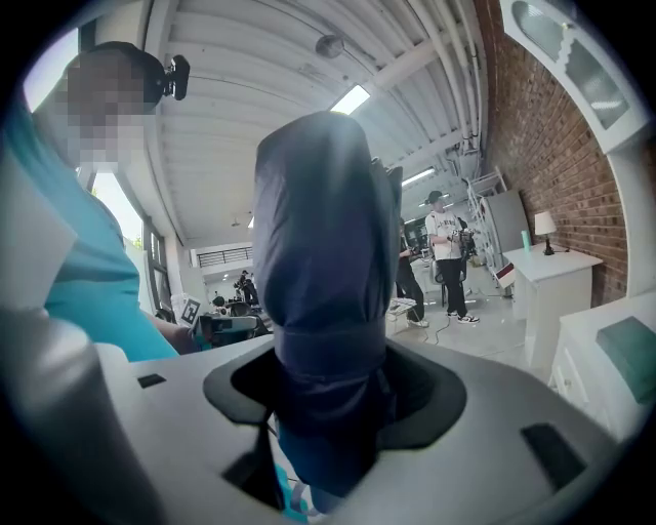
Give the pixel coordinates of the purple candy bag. no purple candy bag in this image
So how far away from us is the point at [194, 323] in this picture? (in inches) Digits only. 9.9
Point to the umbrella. [323, 257]
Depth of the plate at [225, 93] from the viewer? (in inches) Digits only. no plate in this image
